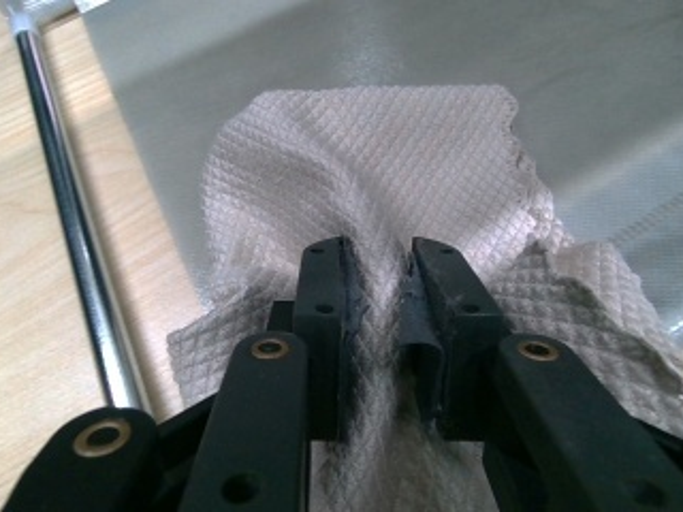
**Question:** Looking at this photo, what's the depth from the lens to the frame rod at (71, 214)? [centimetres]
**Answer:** 15.4 cm

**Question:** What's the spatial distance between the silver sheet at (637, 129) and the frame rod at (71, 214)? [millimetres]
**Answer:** 182 mm

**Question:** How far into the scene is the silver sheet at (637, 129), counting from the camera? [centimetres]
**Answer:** 14.0 cm

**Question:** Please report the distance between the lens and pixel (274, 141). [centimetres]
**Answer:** 13.6 cm

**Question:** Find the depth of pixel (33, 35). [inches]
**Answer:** 8.3 in

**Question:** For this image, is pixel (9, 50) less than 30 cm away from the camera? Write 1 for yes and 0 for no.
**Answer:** 1

